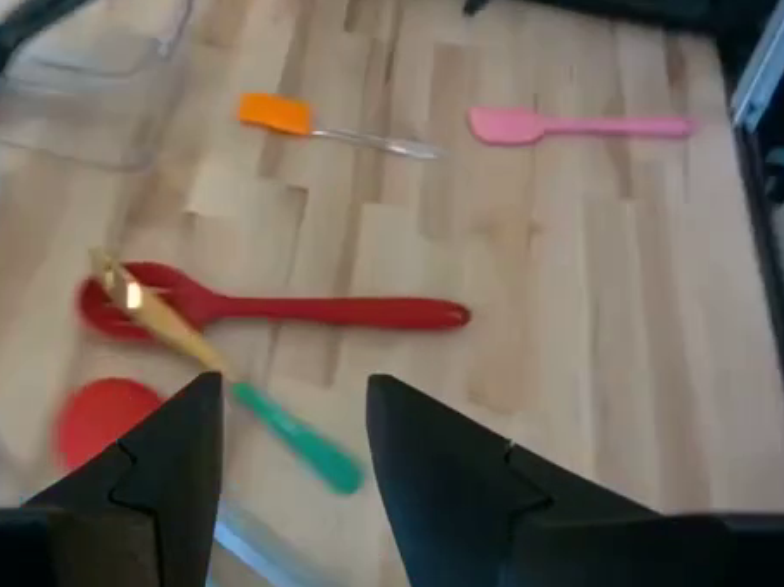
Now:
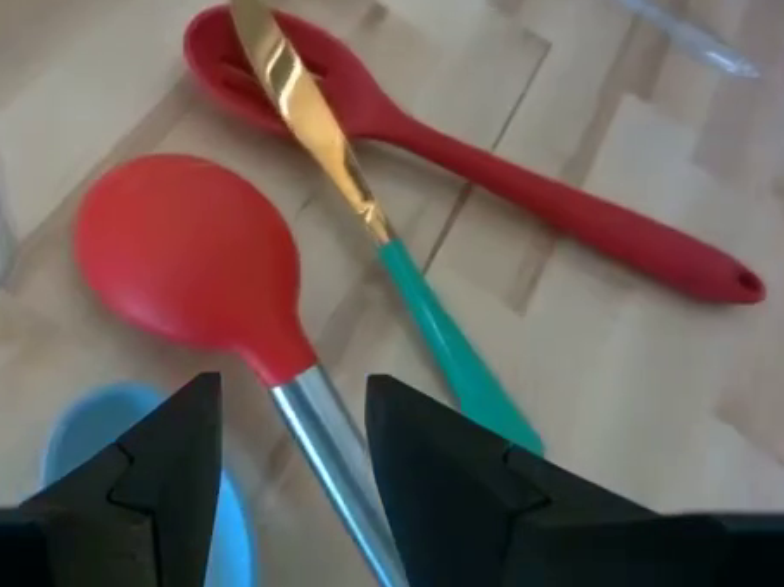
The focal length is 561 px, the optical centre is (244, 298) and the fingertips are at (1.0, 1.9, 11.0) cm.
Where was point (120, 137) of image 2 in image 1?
[57, 380]
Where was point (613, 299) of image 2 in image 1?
[386, 354]
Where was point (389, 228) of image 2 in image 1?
[234, 377]
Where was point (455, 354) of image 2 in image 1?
[295, 436]
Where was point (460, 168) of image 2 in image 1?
[266, 315]
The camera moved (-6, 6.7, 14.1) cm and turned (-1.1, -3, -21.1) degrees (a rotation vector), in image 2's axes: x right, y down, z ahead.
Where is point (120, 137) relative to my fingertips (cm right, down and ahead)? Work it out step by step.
Same point in image 1: (57, 380)
Lens distortion: small
Without the rotation = (57, 380) rotated by (1.1, 3, 21.1) degrees = (74, 302)
Disparity in y = 302 − 137 = 165 px
Pixels from centre = 302 − 298 = 4 px
Depth = (focal length × move down − pixels from centre × move ahead) / disparity = (561 × 6.7 − 4 × 14.1) / 165 = (3758.7 − 56.4) / 165 = 3702.3 / 165 = 22.4 cm
Right of the camera = (x − centre x) × depth / focal length = (120 − 244) × 22.4 / 561 = -5.0 cm
Down from the camera = (y − centre y) × depth / focal length = (137 − 298) × 22.4 / 561 = -6.4 cm
From the fingertips = (right, down, depth) − fingertips = (-5.0, -6.4, 22.4) − (1.0, 1.9, 11.0) = (-6.0, -8.3, 11.4) cm
Would closing now pinch that exact spot? no
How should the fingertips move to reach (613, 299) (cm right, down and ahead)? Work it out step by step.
Same point in image 1: (386, 354)
Lens distortion: small
Without the rotation = (386, 354) rotated by (1.1, 3, 21.1) degrees = (388, 397)
Disparity in x = 388 − 613 = -225 px
Pixels from centre = 388 − 244 = 144 px
Depth = (focal length × move right − pixels from centre × move ahead) / disparity = (561 × (-6) − 144 × 14.1) / (-225) = (-3366 − 2030.4) / (-225) = -5396.4 / (-225) = 24.0 cm
Right of the camera ≈ 16.0 cm
Down from the camera ≈ 0.0 cm
From the fingertips = (right, down, depth) − fingertips = (16.0, 0.0, 24.0) − (1.0, 1.9, 11.0) = (15.0, -1.9, 13.0) cm
Would closing now pinch that exact spot? no
